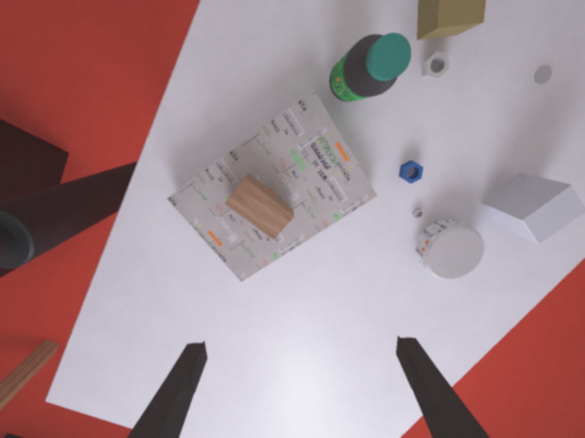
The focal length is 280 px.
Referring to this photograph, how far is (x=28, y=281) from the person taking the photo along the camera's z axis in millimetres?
1414

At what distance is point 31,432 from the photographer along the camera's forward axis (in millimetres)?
1796

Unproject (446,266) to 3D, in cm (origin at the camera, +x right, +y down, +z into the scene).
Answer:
(21.7, 6.8, 39.0)

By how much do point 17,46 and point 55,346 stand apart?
1469 mm

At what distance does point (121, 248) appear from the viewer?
15.89 inches

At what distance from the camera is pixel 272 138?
328mm

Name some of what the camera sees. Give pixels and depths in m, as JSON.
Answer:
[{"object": "block", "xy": [260, 206], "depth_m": 0.325}, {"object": "nut", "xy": [416, 173], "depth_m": 0.371}, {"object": "bottle", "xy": [370, 67], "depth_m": 0.211}, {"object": "book", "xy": [289, 171], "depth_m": 0.342}, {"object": "cube", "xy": [448, 17], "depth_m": 0.277}, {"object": "can", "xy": [450, 248], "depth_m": 0.380}]

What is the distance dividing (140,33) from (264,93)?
1.064m

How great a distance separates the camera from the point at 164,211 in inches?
15.20

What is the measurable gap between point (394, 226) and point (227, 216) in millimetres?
239

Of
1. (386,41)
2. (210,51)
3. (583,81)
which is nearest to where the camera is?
(386,41)

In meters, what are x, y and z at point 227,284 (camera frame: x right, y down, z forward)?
(-0.101, 0.101, 0.430)

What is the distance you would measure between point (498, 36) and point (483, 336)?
456mm

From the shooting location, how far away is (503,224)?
0.384 meters

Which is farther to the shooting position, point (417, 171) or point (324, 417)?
point (324, 417)

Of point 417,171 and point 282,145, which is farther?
point 417,171

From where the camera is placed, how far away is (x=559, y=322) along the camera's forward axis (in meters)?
1.612

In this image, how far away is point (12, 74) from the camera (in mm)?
1094
